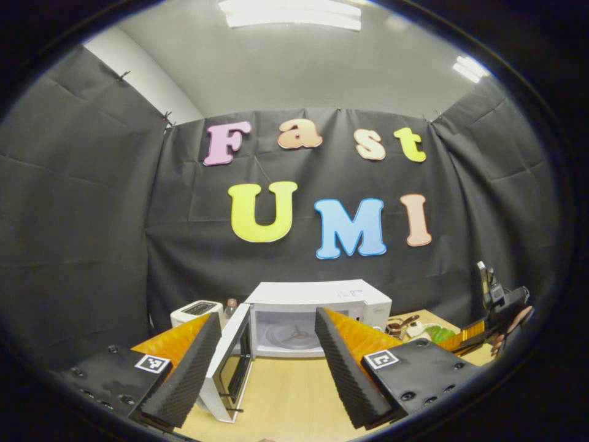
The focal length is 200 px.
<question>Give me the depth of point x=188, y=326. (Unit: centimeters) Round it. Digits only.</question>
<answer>10</answer>
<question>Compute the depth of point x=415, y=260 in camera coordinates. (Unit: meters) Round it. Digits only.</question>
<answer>0.91</answer>
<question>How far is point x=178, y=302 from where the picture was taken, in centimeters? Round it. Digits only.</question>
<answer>84</answer>
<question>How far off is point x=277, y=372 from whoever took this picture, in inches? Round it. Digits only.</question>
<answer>17</answer>
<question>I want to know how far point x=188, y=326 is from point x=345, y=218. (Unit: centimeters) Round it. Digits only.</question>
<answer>93</answer>
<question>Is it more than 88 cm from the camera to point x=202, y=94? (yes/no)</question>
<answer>Yes</answer>
